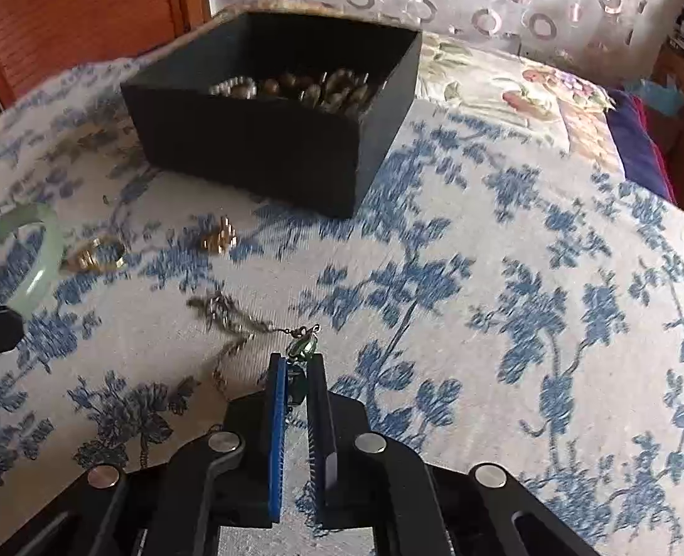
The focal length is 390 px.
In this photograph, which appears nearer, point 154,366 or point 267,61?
point 154,366

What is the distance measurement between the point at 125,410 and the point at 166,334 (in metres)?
0.035

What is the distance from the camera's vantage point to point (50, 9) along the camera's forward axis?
0.559 meters

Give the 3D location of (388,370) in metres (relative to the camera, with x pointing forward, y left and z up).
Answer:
(0.137, -0.017, -0.033)

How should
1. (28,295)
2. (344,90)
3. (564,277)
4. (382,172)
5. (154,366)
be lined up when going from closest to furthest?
(28,295), (154,366), (564,277), (382,172), (344,90)

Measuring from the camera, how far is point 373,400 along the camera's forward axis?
0.130 metres

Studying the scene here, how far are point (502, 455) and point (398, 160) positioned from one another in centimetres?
15.6

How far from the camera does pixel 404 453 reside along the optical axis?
0.255 feet

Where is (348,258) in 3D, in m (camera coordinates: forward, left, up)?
(0.165, -0.003, 0.008)

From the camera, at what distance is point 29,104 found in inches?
10.43

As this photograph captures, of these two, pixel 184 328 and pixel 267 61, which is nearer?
pixel 184 328

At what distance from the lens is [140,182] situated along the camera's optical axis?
7.48 inches

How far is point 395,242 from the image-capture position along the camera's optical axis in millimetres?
171

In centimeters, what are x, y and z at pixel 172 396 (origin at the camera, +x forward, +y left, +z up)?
(12.5, 6.0, -4.3)

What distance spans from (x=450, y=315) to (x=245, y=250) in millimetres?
91

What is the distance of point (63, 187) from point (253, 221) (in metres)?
0.133

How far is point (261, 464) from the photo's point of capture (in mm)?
75

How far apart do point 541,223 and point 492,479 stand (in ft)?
0.503

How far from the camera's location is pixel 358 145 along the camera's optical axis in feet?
0.458

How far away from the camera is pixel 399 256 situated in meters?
0.167

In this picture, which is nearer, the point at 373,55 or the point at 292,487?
the point at 292,487

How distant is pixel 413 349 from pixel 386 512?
0.082 m

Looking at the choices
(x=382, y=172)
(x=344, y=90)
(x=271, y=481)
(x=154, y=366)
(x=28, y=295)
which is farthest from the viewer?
(x=344, y=90)
